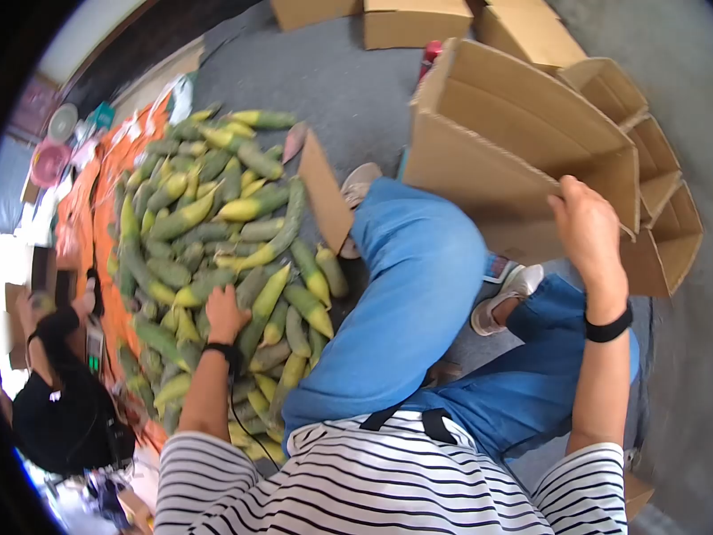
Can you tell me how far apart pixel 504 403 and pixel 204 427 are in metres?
0.430

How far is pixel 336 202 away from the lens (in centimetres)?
56.2

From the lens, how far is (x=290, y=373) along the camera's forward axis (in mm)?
636

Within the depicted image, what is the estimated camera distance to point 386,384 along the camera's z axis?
0.306 m

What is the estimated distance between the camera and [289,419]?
38.4 cm

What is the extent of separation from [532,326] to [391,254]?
1.066ft

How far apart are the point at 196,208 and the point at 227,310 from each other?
296 millimetres

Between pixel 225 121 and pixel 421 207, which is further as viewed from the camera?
pixel 225 121

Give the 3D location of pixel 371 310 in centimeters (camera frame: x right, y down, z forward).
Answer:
(1.6, 4.9, 30.7)

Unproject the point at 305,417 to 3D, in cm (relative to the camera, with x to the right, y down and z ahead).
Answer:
(-8.0, 21.6, 35.3)

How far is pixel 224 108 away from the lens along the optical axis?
820mm

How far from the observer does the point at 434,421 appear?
0.297 meters

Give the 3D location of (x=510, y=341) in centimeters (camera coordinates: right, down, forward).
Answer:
(41.3, 20.2, 64.1)

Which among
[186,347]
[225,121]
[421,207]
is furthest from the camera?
[225,121]

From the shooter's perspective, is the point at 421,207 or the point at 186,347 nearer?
the point at 421,207

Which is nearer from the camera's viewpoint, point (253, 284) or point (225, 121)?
point (253, 284)

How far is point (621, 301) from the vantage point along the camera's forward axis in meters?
0.177

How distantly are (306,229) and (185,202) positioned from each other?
1.207ft

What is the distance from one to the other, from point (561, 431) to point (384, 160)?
73.4 cm

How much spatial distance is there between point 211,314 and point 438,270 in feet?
1.510

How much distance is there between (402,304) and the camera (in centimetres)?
27.6

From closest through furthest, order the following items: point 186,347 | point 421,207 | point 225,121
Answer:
1. point 421,207
2. point 186,347
3. point 225,121

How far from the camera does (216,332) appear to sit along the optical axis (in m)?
0.464
